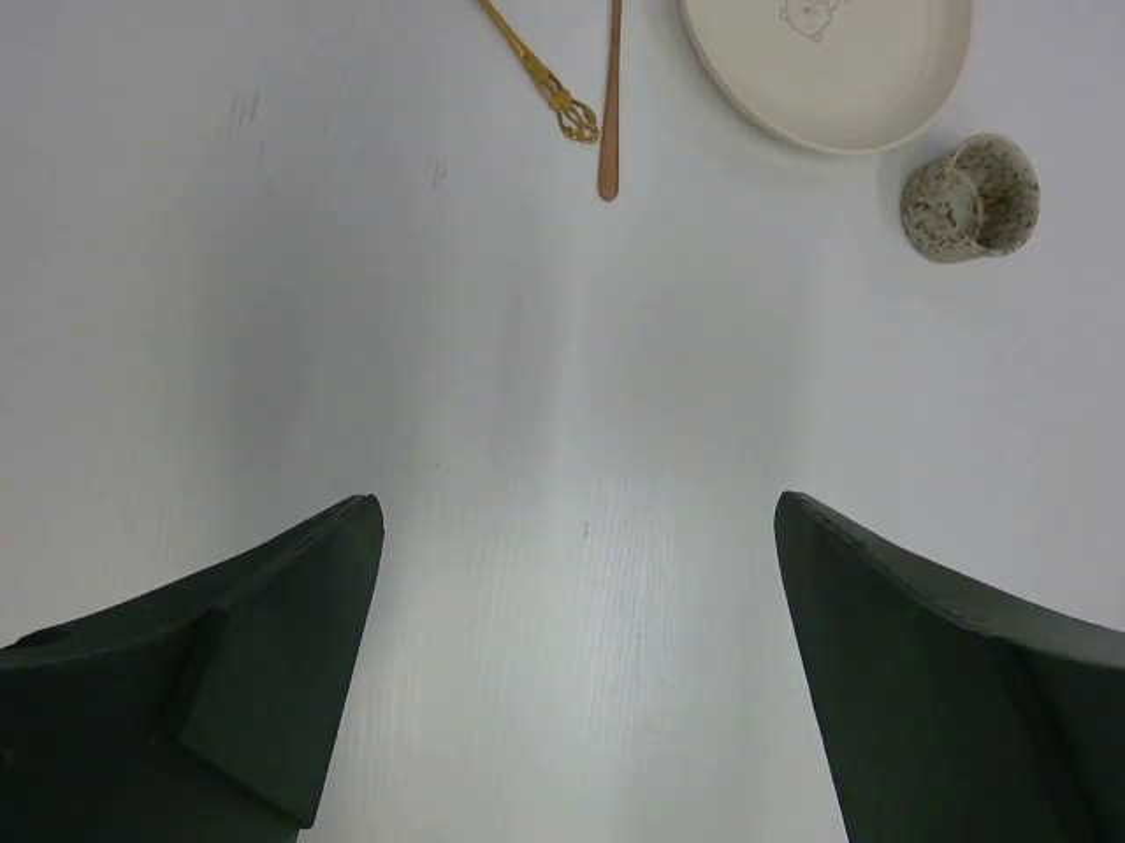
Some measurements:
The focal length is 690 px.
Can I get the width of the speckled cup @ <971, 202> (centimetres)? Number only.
8.0
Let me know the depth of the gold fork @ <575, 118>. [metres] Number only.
0.363
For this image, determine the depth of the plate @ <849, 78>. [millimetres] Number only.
414
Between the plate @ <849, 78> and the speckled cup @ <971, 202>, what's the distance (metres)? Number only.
0.113
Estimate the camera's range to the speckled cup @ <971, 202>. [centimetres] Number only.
43.5
